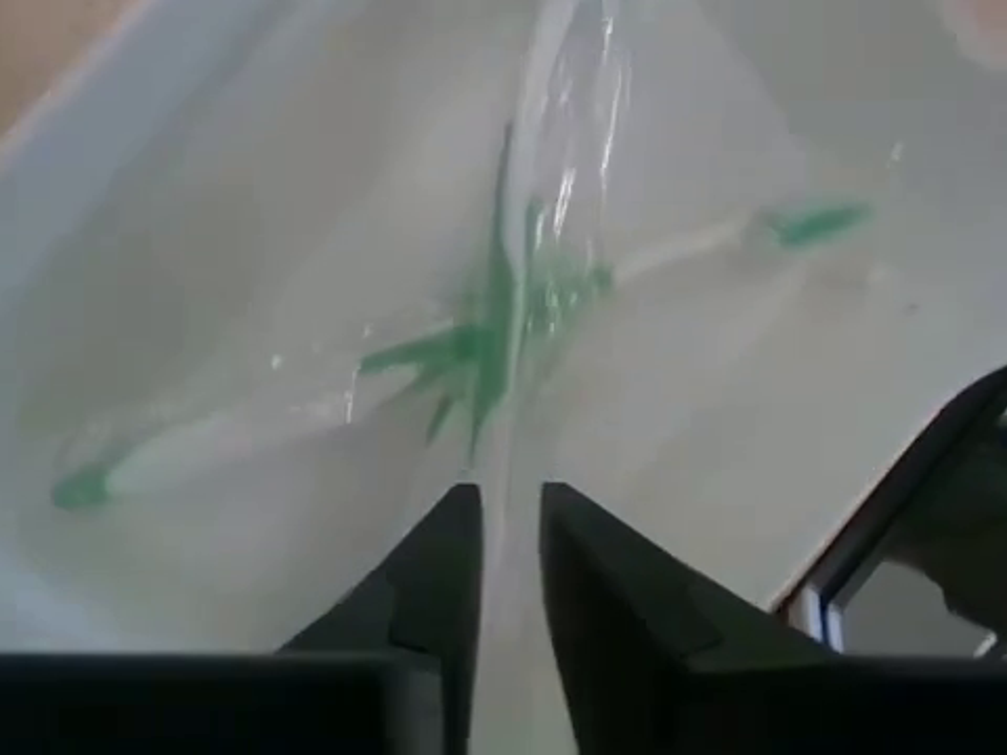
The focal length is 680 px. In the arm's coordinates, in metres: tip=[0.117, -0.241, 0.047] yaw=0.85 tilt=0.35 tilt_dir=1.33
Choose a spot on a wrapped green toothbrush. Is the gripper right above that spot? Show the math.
Wrapped green toothbrush: pixel (496, 357)
Going straight down, the gripper lands at: (432, 424)
Error right in the image ≈ 0.016 m
Error up in the image ≈ 0.015 m
Image right, in the arm's axes = (cos(yaw), sin(yaw)) = (cos(0.85), sin(0.85)) = (0.660, 0.751)
Image up, in the arm's axes = (-sin(yaw), cos(yaw)) = (-0.751, 0.660)
Move = error right · image right + error up · image up = 0.016 · (0.660, 0.751) + 0.015 · (-0.751, 0.660) = (-0.001, 0.022) m
Goal = tip + move = (0.117, -0.241) + (-0.001, 0.022) = (0.116, -0.219) m
Distance to move = √((-0.001)² + 0.022²) = 0.022 m
Lined up (within 0.02 m)? 0.022 ≥ 0.02, so no
